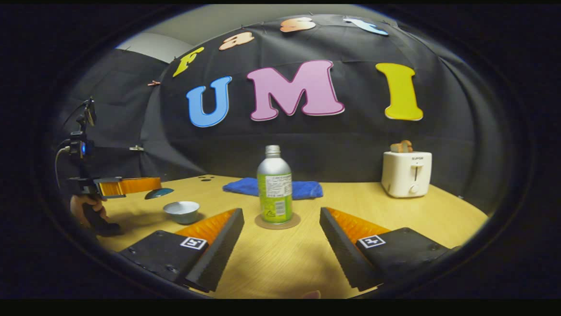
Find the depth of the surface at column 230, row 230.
3.9 in.
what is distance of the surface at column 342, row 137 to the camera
19.2 in.
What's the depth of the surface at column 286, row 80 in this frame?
19.2 in.
